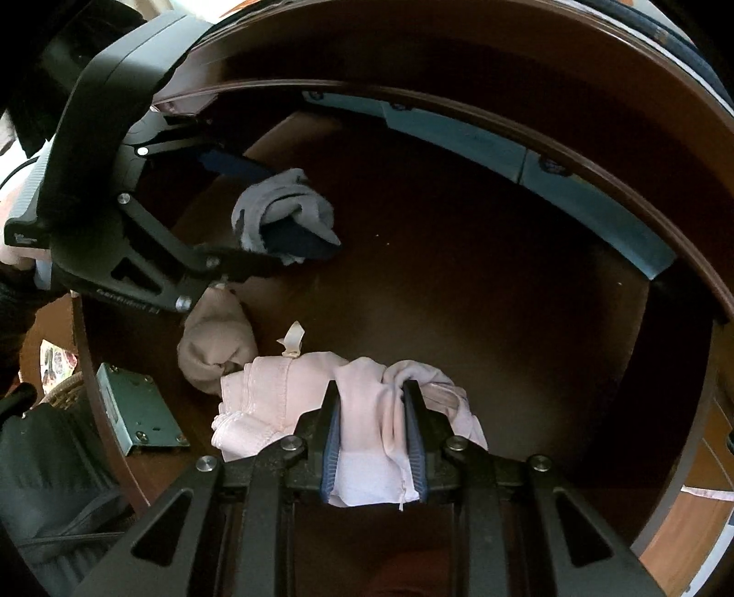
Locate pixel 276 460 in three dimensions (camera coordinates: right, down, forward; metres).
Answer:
(-0.026, 0.040, 0.070)

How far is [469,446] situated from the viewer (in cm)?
7.6

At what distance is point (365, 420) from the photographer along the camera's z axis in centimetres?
10.9

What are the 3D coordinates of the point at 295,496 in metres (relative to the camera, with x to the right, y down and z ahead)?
(-0.020, 0.049, 0.065)

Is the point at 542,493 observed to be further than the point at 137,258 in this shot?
No

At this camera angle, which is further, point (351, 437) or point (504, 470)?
point (351, 437)

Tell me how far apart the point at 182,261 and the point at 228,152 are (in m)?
0.102

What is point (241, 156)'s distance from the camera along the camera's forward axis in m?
0.178

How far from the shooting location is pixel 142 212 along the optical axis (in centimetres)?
11.3

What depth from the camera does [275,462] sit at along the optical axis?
0.229 feet

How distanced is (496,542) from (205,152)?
251 mm

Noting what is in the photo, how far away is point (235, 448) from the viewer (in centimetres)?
11.6

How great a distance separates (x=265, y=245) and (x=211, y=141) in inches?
3.76

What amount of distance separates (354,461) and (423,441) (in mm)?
37

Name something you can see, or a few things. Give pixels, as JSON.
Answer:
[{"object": "blue-grey strip", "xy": [459, 133]}, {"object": "metal lock plate", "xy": [138, 409]}, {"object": "grey underwear", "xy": [285, 207]}, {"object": "rolled beige sock", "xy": [216, 349]}]

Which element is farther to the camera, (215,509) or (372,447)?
(372,447)

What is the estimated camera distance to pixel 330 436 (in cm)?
8.6

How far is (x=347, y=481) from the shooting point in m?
0.102
